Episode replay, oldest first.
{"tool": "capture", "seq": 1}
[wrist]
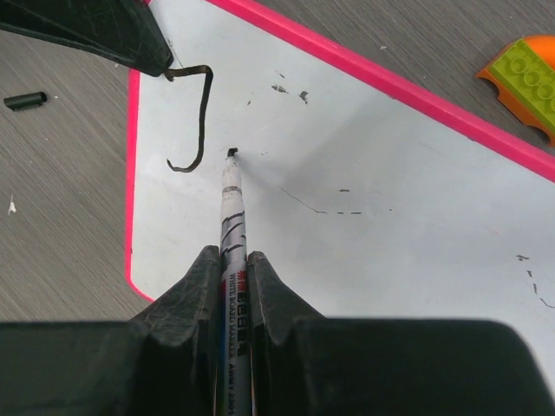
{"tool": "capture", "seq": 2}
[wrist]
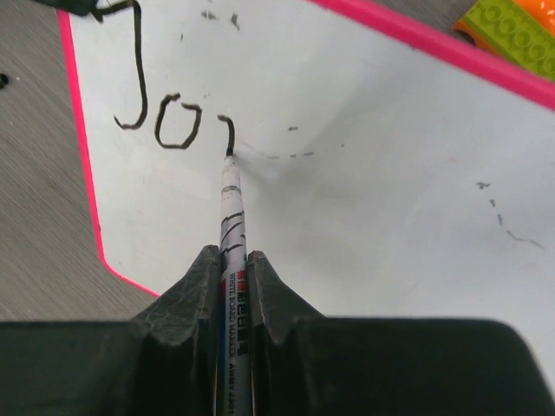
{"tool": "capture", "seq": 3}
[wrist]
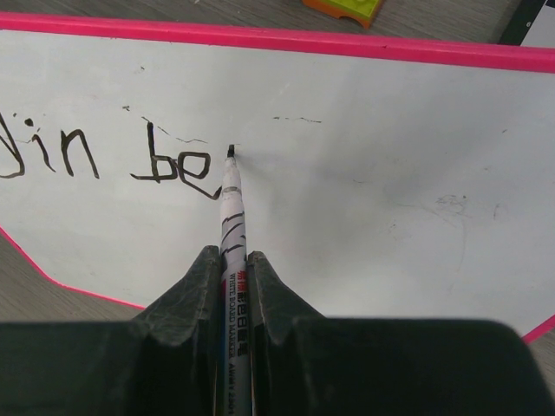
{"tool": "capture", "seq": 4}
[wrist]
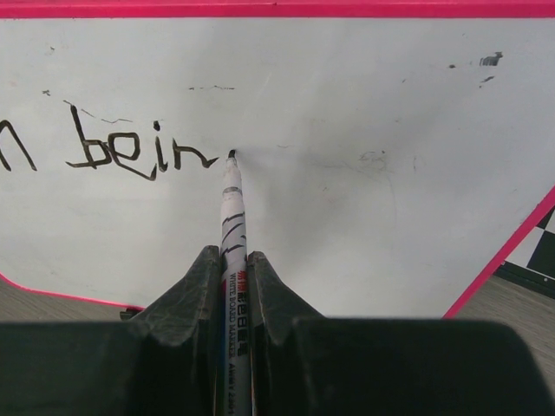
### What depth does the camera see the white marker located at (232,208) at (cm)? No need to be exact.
15 centimeters

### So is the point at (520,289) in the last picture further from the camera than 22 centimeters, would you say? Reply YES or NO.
YES

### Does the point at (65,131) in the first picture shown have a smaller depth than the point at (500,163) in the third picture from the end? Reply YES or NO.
NO

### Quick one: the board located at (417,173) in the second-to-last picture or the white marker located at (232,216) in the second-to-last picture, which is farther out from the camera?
the board

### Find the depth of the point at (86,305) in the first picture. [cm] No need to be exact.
38 centimeters

